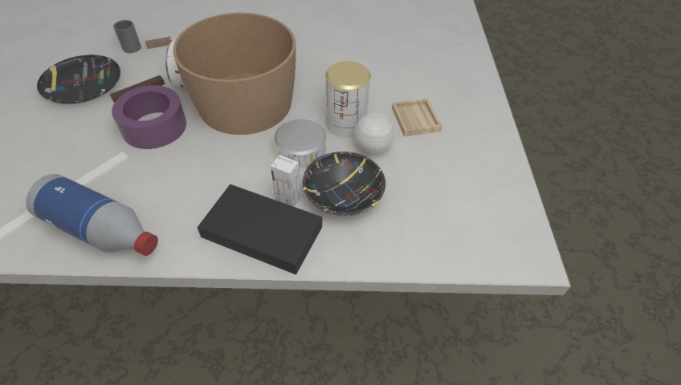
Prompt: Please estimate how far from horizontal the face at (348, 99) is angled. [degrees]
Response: 90°

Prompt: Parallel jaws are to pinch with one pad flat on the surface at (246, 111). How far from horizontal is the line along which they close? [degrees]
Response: 7°

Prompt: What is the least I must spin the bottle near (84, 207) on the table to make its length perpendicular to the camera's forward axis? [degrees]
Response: 26°

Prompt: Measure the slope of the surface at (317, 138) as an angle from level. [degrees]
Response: 1°

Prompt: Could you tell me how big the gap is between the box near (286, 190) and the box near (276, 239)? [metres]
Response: 0.013 m

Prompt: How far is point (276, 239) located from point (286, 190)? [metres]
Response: 0.079 m

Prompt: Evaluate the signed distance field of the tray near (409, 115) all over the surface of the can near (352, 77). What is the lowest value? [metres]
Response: 0.056 m

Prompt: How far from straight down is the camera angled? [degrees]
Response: 39°

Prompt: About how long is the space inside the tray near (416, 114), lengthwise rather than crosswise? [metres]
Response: 0.067 m

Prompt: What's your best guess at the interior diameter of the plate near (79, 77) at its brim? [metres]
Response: 0.145 m

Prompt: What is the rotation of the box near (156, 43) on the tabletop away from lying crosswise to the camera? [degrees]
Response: 21°

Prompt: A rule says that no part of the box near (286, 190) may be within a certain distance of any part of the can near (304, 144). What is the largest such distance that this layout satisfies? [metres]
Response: 0.052 m

